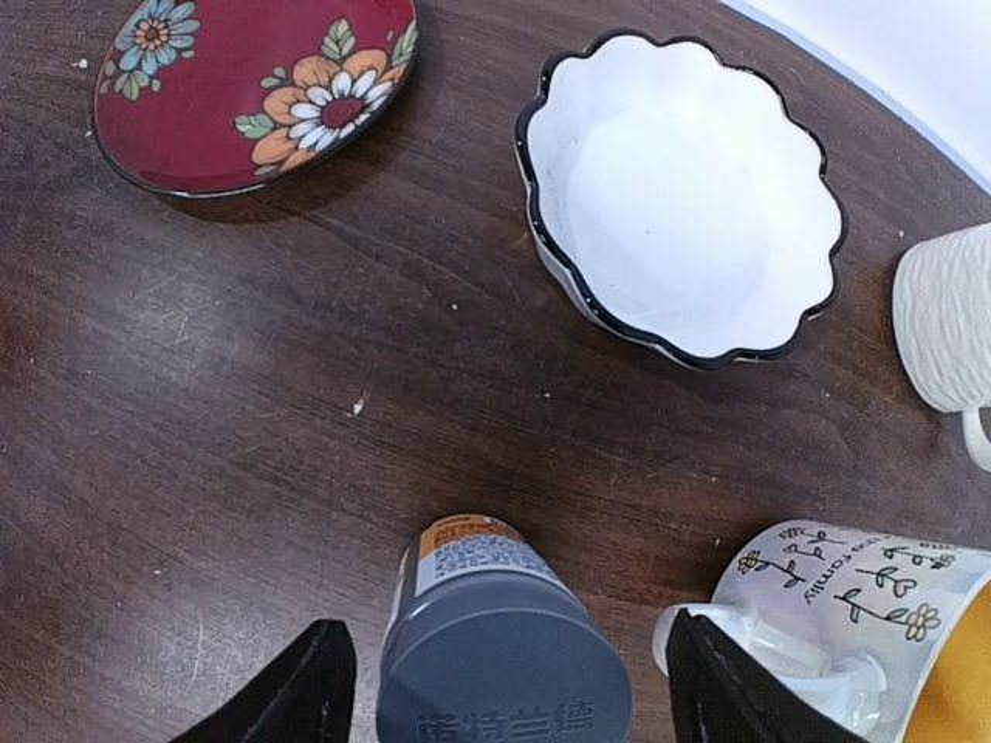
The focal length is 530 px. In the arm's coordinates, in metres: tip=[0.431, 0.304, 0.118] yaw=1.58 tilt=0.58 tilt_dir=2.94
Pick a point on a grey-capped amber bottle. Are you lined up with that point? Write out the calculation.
Grey-capped amber bottle: pixel (496, 658)
Going straight down, the gripper lands at: (511, 648)
Error right in the image: about -0.004 m
Error up in the image: about 0.000 m
Image right, in the arm's axes = (cos(yaw), sin(yaw)) = (cos(1.58), sin(1.58)) = (-0.009, 1.000)
Image up, in the arm's axes = (-sin(yaw), cos(yaw)) = (-1.000, -0.009)
Move = error right * image right + error up * image up = -0.004 * (-0.009, 1.000) + 0.000 * (-1.000, -0.009) = (0.000, -0.004) m
Target = tip + move = (0.431, 0.304) + (0.000, -0.004) = (0.431, 0.300) m
Distance to move = sqrt(0.000^2 + (-0.004)^2) = 0.004 m
Lined up (within 0.02 m)? 0.004 < 0.02, so yes
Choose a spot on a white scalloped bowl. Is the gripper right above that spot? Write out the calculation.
White scalloped bowl: pixel (682, 192)
Going straight down, the gripper lands at: (511, 648)
Error right in the image: about 0.088 m
Error up in the image: about 0.145 m
Image right, in the arm's axes = (cos(yaw), sin(yaw)) = (cos(1.58), sin(1.58)) = (-0.009, 1.000)
Image up, in the arm's axes = (-sin(yaw), cos(yaw)) = (-1.000, -0.009)
Move = error right * image right + error up * image up = 0.088 * (-0.009, 1.000) + 0.145 * (-1.000, -0.009) = (-0.146, 0.087) m
Target = tip + move = (0.431, 0.304) + (-0.146, 0.087) = (0.285, 0.391) m
Distance to move = sqrt((-0.146)^2 + 0.087^2) = 0.170 m
Lined up (within 0.02 m)? 0.170 >= 0.02, so no
